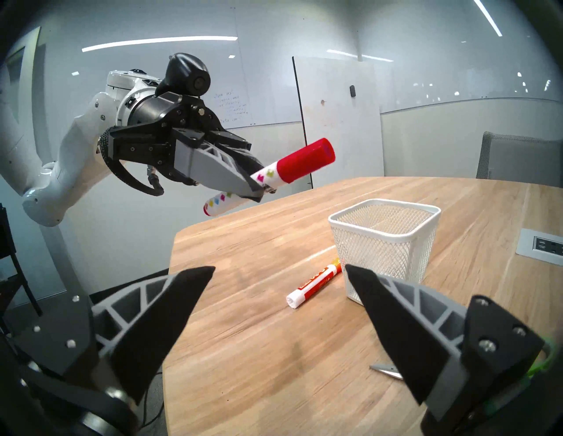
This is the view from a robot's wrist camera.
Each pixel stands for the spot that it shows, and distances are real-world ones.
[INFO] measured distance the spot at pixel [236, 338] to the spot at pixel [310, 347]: 8.6 cm
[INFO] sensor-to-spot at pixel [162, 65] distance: 161.3 cm
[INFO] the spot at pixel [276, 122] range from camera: 220.4 cm
